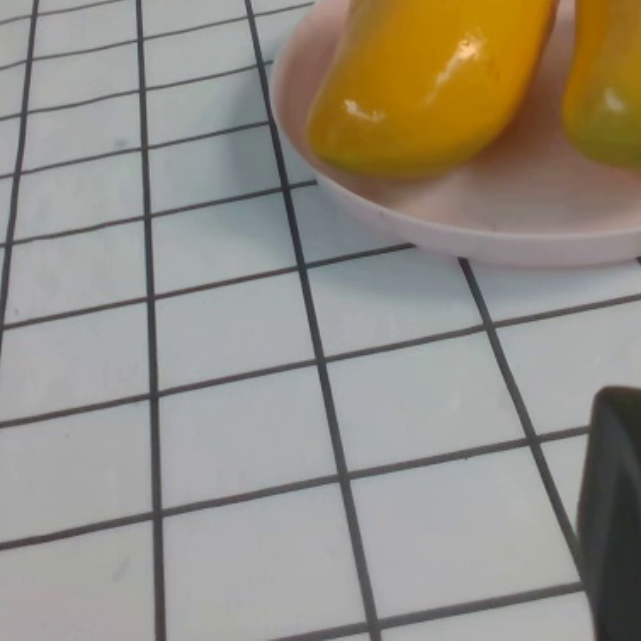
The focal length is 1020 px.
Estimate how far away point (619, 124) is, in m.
0.29
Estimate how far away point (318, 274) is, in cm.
31.1
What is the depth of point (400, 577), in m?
0.24
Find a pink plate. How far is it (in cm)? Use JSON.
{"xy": [531, 203], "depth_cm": 31.6}
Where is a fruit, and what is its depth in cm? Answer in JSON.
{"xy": [453, 11], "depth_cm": 30.4}
